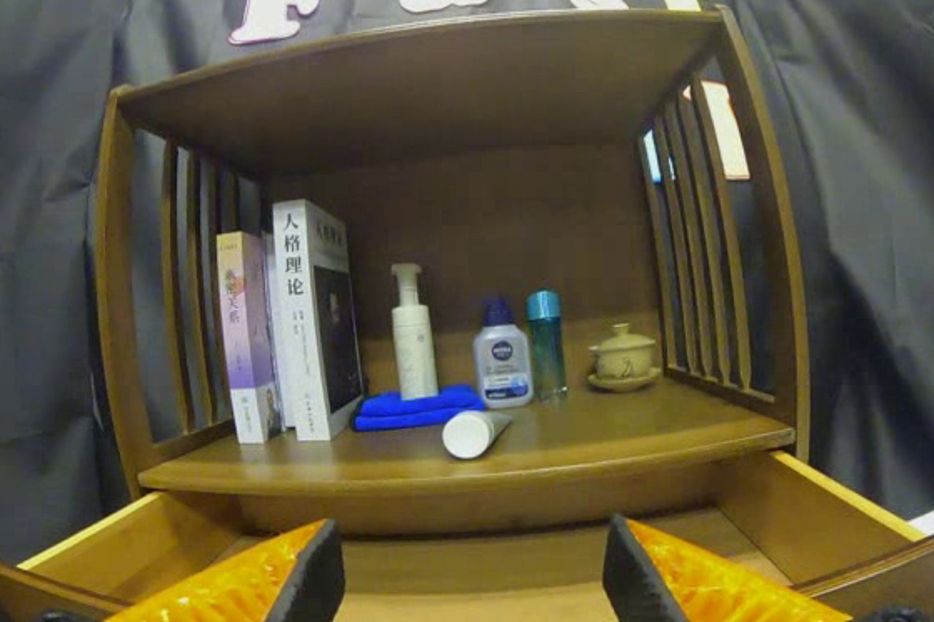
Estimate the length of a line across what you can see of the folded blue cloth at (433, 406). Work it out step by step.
True span ≈ 12.7 cm
Edge pixels: (358, 414), (481, 402)
Span in pixels = √((481 − 358)² + (414 − 402)²) = 124 px
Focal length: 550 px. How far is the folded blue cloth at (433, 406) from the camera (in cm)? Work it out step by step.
Distance = focal length × true span / span in pixels = 550 × 12.7 / 124 = 56.3 cm
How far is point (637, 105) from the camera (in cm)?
55.0
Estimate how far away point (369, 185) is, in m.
0.709
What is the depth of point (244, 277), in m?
0.500
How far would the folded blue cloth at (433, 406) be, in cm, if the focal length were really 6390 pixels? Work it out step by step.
Distance = focal length × true span / span in pixels = 6390 × 12.7 / 124 = 654.5 cm
